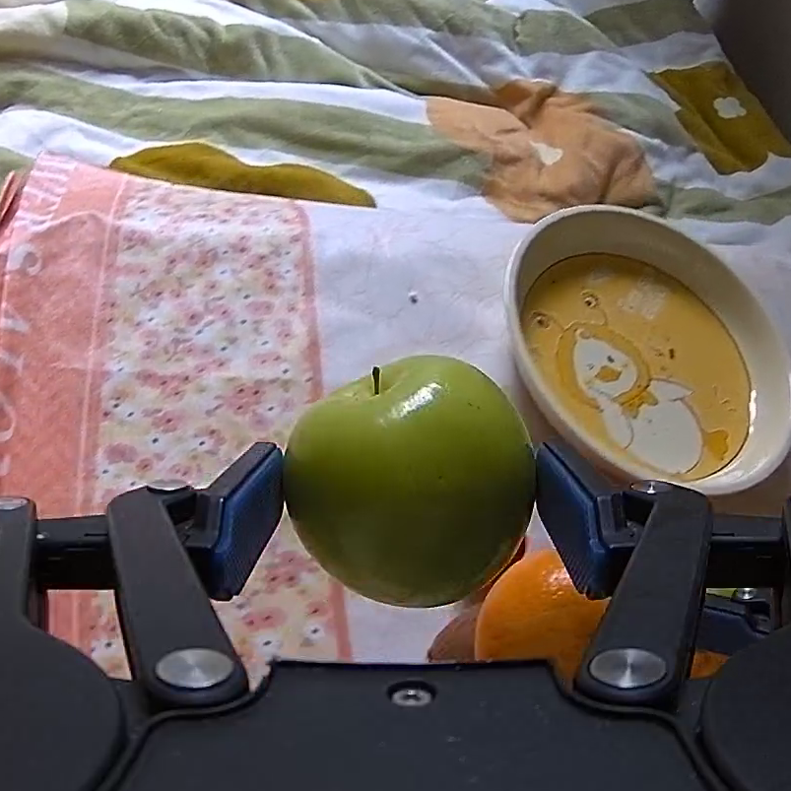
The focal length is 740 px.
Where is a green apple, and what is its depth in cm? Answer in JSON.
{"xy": [411, 480], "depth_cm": 12.9}
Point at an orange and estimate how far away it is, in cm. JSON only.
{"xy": [537, 608], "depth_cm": 18.4}
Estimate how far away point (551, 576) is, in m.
0.191
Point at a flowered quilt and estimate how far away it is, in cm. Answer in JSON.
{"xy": [128, 32], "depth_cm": 74.3}
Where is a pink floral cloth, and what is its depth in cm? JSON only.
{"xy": [187, 317], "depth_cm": 36.4}
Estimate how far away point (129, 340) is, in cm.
34.6
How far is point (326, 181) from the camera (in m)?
0.703
